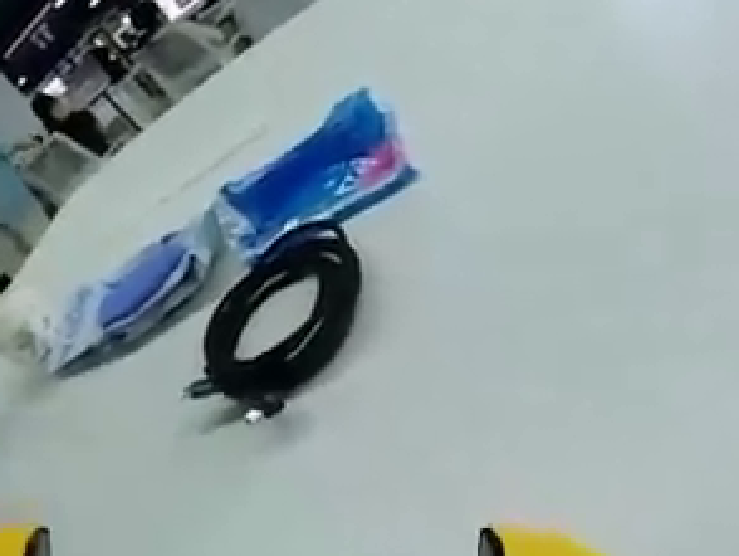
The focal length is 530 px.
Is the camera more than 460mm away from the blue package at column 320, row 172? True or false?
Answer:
false
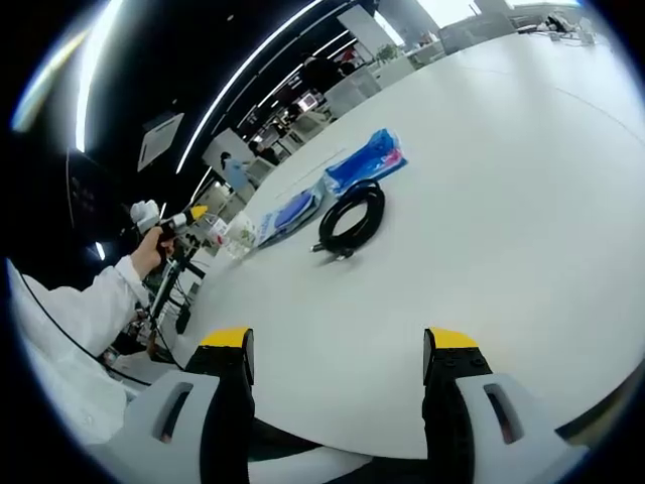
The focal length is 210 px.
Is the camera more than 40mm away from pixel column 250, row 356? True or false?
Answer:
true
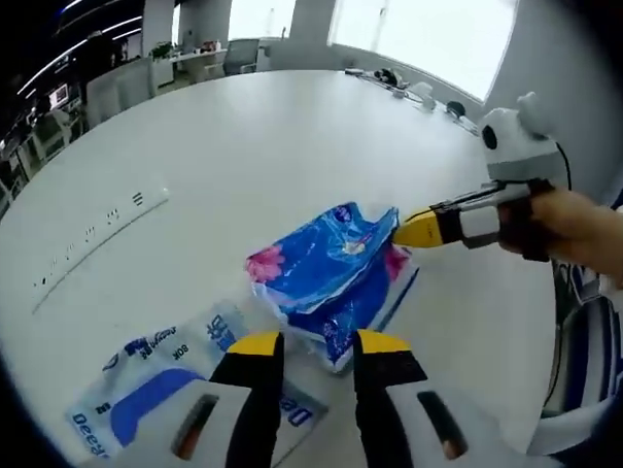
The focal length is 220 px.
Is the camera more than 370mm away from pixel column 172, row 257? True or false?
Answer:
false
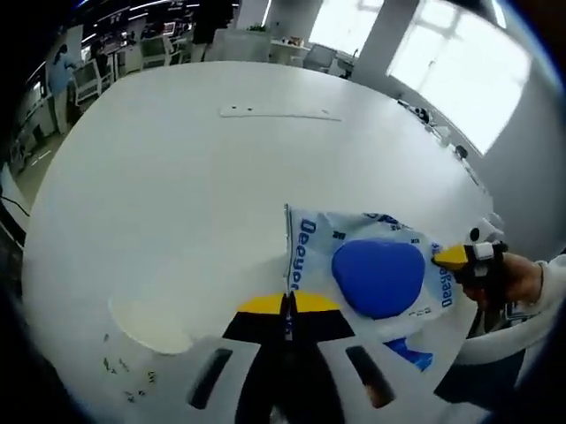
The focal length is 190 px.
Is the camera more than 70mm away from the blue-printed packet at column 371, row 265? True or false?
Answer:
true
